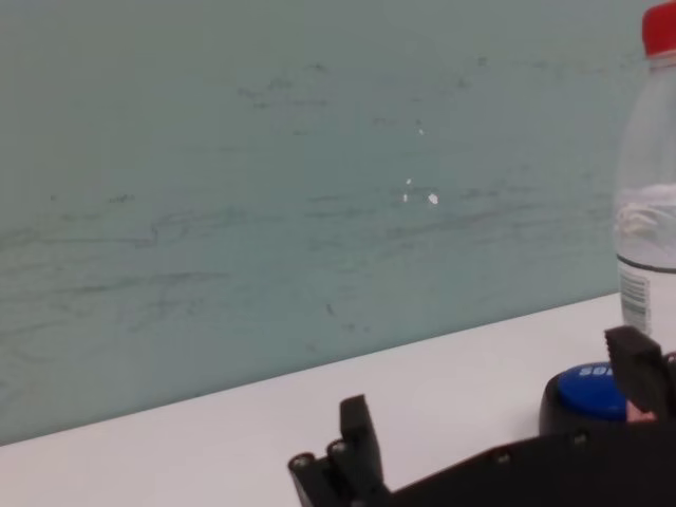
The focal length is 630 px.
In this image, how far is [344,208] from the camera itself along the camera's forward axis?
1.706 feet

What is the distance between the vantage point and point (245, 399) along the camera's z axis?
48.8cm

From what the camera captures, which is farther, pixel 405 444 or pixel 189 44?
pixel 189 44

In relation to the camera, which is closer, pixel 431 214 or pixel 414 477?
pixel 414 477

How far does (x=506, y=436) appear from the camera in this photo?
0.390 meters

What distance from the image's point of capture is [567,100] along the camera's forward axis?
57.4 cm

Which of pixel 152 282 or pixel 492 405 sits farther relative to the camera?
pixel 152 282

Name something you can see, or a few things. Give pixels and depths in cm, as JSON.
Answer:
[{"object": "button", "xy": [597, 390], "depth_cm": 34.9}]

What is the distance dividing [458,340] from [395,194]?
5.48 inches

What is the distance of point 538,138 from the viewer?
57.0 centimetres

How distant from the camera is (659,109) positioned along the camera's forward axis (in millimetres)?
248

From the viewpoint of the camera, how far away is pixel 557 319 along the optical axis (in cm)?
57.6

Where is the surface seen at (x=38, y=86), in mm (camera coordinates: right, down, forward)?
(-206, -120, 429)

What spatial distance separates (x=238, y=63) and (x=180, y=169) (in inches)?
3.50

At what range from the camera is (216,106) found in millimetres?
471

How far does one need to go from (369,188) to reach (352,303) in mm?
98

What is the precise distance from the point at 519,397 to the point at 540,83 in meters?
0.283

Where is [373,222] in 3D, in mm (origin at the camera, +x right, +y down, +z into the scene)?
(23, -36, 531)
